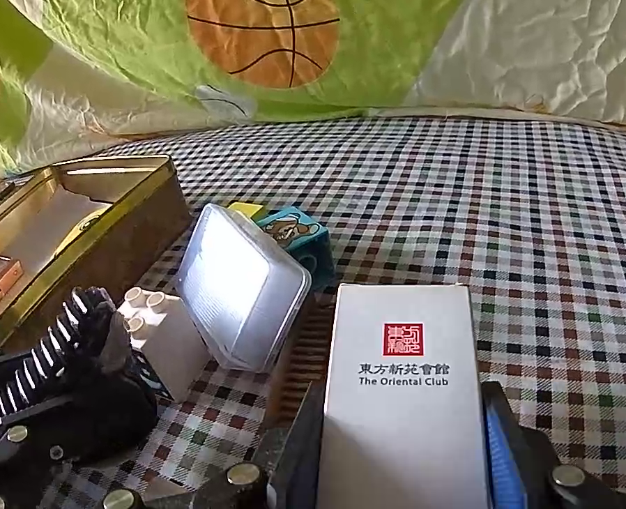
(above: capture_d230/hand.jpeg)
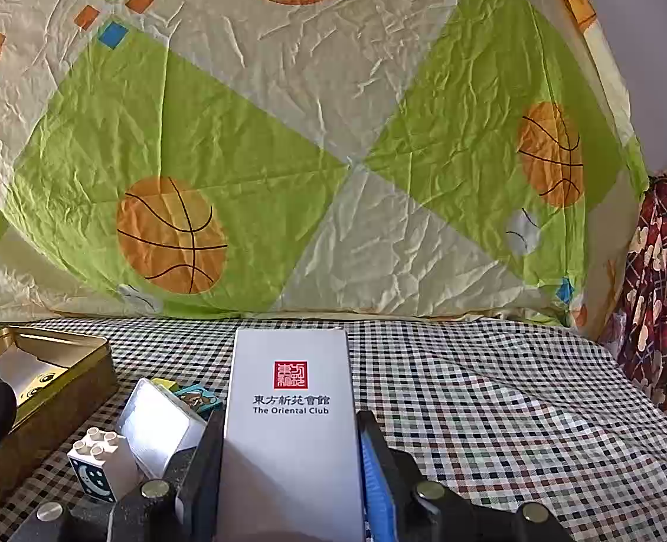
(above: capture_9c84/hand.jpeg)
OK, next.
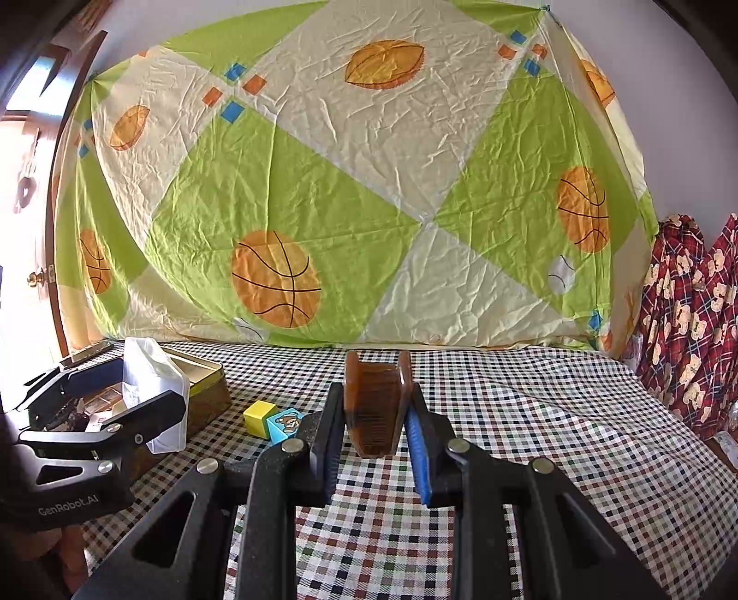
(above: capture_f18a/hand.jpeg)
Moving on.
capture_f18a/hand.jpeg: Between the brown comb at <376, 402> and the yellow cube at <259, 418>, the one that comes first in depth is the brown comb.
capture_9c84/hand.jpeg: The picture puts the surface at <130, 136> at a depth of 39.8 cm.
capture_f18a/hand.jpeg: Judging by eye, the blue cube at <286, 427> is 22.8 cm from the camera.
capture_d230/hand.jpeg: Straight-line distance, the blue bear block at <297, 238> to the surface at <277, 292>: 4.5 cm.
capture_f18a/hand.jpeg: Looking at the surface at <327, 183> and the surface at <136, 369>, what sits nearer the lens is the surface at <136, 369>.
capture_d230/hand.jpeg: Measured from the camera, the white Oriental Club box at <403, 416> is 9.8 cm away.
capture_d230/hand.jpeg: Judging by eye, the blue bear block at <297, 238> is 21.5 cm from the camera.
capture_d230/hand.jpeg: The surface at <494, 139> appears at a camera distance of 34.7 cm.
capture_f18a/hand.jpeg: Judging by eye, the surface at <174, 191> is 38.6 cm from the camera.
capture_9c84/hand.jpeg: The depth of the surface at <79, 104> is 37.6 cm.
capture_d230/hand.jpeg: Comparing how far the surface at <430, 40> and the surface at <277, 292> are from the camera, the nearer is the surface at <277, 292>.
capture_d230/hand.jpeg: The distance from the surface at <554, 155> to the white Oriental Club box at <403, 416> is 29.6 cm.
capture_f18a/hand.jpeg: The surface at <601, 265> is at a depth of 38.6 cm.
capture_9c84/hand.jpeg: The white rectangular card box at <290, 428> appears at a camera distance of 9.9 cm.
